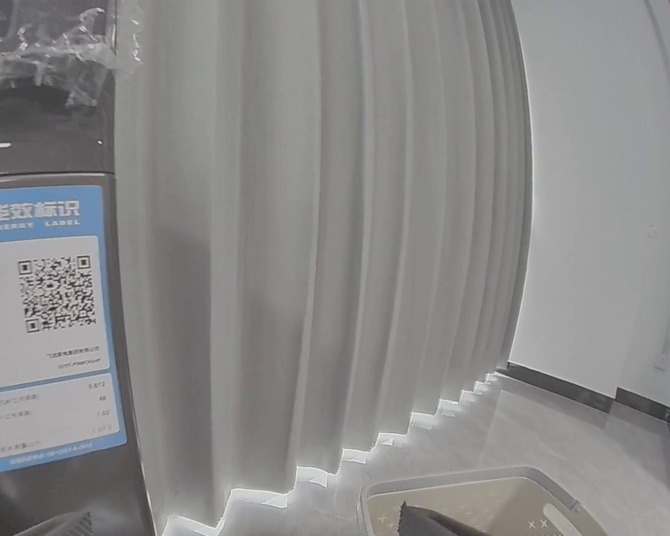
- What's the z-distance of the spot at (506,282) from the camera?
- Approx. 172.7 cm
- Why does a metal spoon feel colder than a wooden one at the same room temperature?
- Metal conducts heat away from your hand faster than wood does.
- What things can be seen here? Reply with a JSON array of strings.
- ["grey curtain", "dark appliance", "blue and white energy label", "QR code", "clear plastic wrap", "beige container", "pale wall", "dark baseboard", "grey floor"]
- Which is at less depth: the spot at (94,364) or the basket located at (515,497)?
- The spot at (94,364)
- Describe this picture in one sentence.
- A long grey curtain hangs beside a pale wall, with a dark appliance bearing a blue and white energy label on the left and a beige container on the shiny grey floor.
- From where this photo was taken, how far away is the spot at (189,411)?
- Approx. 56.9 cm
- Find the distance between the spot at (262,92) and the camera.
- Approx. 67.7 cm
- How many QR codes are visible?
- One QR code
